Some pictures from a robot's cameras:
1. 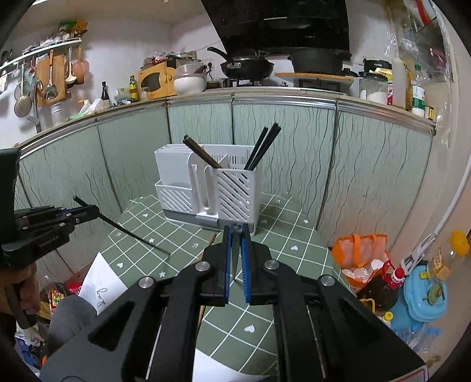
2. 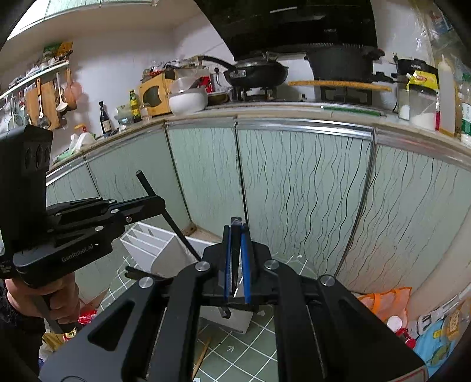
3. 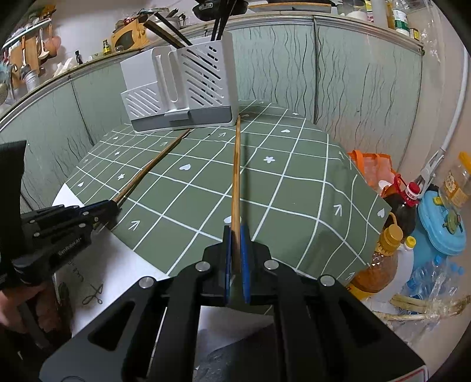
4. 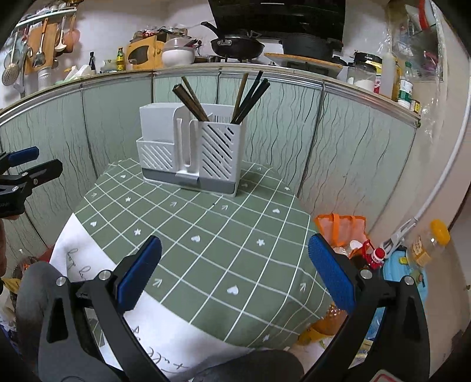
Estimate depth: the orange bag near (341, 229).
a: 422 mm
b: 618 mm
b

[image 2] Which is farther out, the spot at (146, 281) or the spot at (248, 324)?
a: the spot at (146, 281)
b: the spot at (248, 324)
b

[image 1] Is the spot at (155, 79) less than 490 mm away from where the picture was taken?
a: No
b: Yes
a

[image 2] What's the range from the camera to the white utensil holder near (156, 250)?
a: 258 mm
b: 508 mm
a

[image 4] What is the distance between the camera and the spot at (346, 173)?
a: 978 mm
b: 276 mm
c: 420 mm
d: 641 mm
d

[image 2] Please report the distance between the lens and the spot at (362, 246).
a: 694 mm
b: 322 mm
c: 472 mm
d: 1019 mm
c

